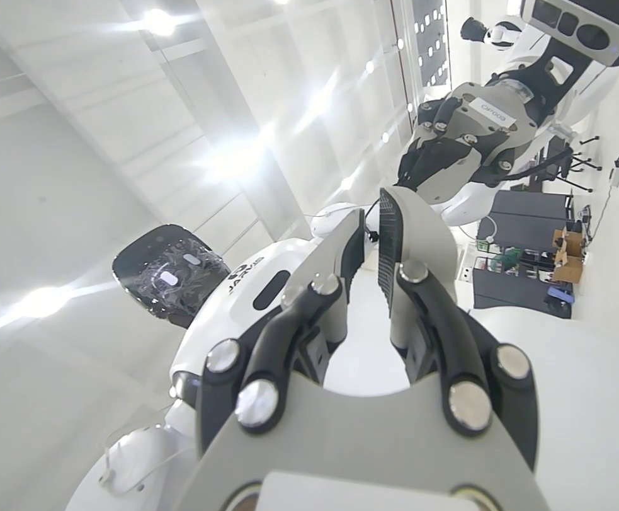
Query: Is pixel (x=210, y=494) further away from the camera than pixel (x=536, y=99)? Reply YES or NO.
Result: NO
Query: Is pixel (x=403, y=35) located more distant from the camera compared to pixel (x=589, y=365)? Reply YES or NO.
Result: YES
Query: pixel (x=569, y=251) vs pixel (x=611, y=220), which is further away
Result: pixel (x=569, y=251)
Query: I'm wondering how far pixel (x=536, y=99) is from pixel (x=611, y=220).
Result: 3.30 m
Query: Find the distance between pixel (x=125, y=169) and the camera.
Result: 2.93 m
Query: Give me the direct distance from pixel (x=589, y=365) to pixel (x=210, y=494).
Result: 0.40 m
